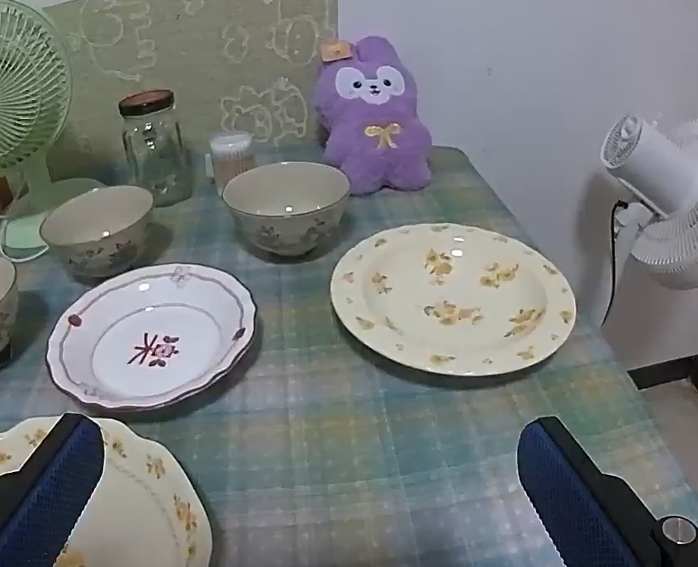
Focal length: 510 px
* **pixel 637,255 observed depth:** 71.8 centimeters.
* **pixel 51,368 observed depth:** 33.6 centimeters.
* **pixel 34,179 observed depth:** 56.3 centimeters.
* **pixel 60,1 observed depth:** 55.0 centimeters.
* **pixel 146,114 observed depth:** 54.5 centimeters.
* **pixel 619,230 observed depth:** 71.2 centimeters.
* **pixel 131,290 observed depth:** 43.4 centimeters.
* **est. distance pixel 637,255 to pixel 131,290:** 71.8 centimeters.
